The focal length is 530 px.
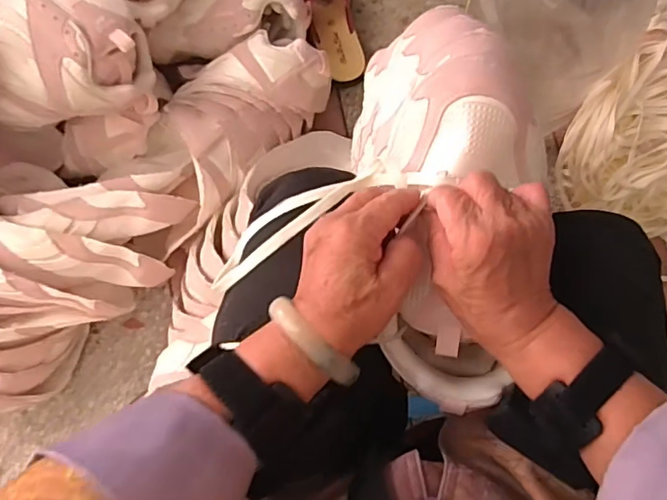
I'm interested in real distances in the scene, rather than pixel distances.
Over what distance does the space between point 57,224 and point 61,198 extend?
0.099ft

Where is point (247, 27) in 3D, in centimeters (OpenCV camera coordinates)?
(-10.6, -29.3, 73.0)

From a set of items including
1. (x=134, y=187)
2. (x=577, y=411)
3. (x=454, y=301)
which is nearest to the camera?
(x=577, y=411)

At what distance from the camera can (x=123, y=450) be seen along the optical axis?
0.841ft

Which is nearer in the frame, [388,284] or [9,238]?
[388,284]

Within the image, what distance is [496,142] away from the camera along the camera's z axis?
1.165 feet

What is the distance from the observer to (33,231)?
68.0 centimetres

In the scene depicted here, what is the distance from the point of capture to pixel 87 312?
2.322 feet

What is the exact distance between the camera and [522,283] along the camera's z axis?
0.29 meters

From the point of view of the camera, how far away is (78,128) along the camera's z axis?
0.76 metres

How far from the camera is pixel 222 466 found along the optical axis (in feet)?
0.89

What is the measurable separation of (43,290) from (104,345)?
0.20 meters

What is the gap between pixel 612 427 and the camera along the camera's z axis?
258 millimetres

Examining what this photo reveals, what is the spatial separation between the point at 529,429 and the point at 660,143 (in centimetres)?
46.3

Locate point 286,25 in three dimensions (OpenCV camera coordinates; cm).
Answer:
(-5.9, -32.1, 78.2)

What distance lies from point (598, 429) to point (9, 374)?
29.10 inches

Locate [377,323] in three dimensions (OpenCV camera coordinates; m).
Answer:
(0.027, 0.043, 0.304)

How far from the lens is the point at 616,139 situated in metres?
0.58

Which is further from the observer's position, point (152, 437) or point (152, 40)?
point (152, 40)

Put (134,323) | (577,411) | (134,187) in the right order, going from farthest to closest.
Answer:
(134,323) → (134,187) → (577,411)

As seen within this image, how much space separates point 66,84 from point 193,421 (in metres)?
0.50

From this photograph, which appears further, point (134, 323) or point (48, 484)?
point (134, 323)
